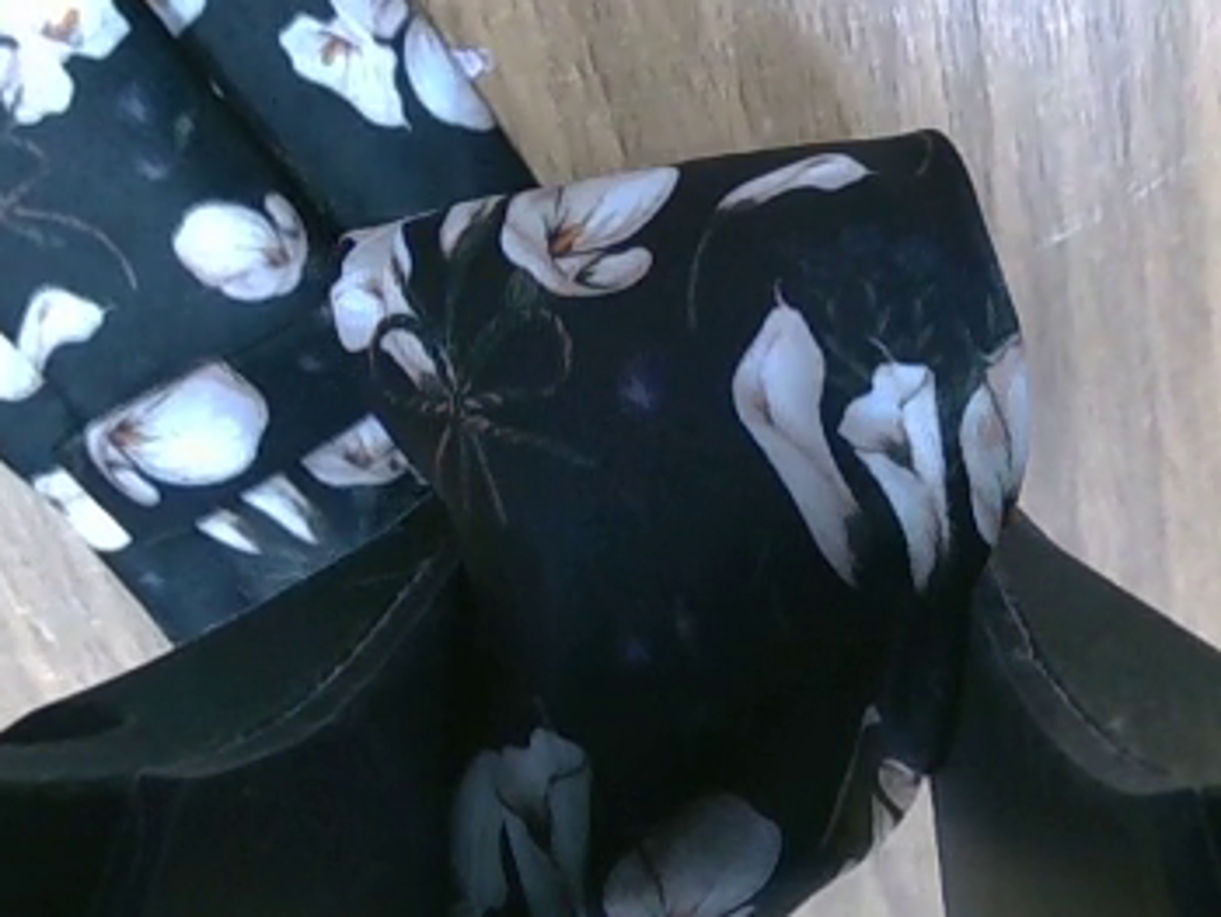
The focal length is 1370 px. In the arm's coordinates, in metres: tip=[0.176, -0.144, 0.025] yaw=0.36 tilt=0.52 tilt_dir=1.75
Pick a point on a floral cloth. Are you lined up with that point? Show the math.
Floral cloth: at (40, 50)
Spot straight below the gripper: (732, 467)
Gap right in the image ≈ -0.066 m
Gap up in the image ≈ 0.046 m
Image right, in the arm's axes = (cos(yaw), sin(yaw)) = (cos(0.36), sin(0.36)) = (0.936, 0.352)
Image up, in the arm's axes = (-sin(yaw), cos(yaw)) = (-0.352, 0.936)
Move = gap right × image right + gap up × image up = -0.066 × (0.936, 0.352) + 0.046 × (-0.352, 0.936) = (-0.078, 0.020) m
Goal = tip + move = (0.176, -0.144) + (-0.078, 0.020) = (0.098, -0.124) m
Length of the move = √((-0.078)² + 0.020²) = 0.081 m
Lined up (within 0.02 m)? 0.081 ≥ 0.02, so no
